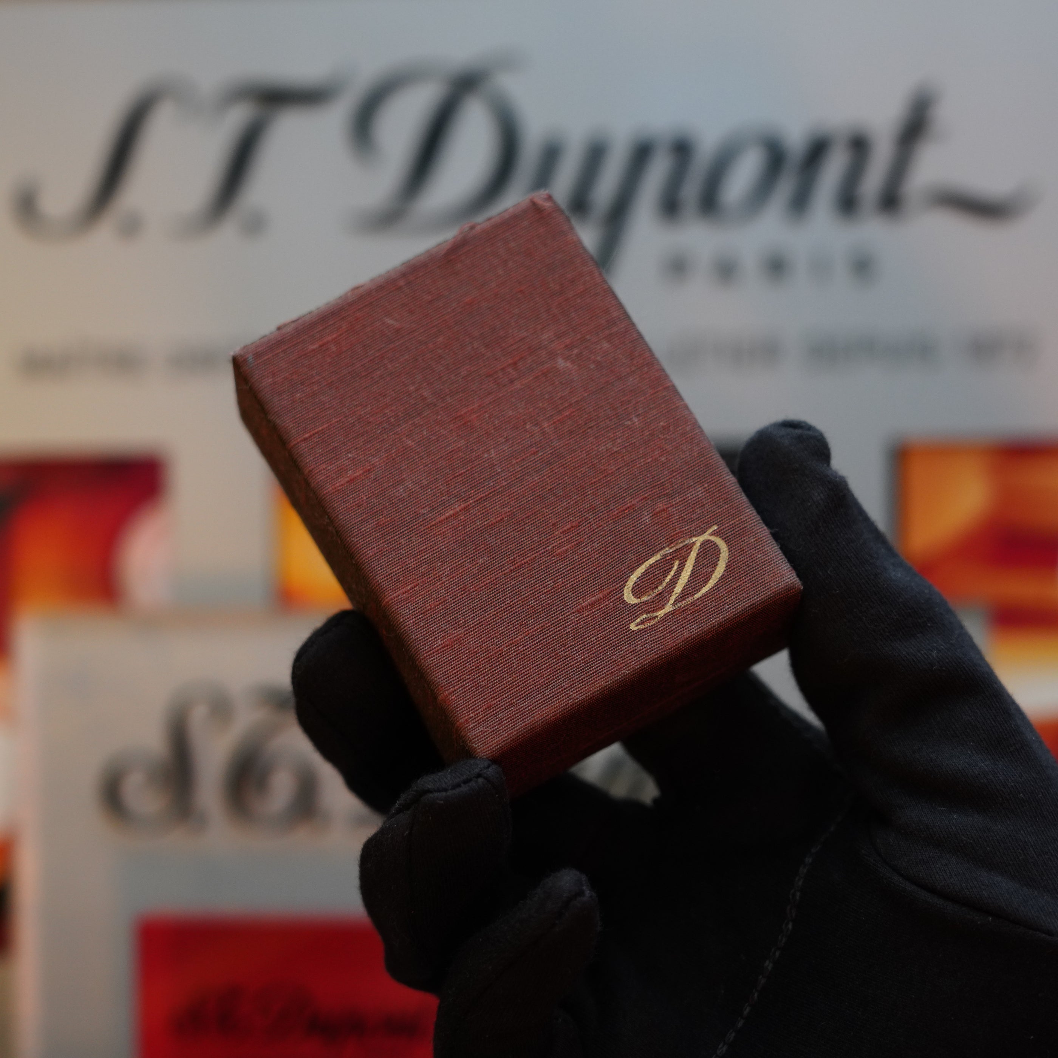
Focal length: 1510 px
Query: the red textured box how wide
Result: about 63 millimetres
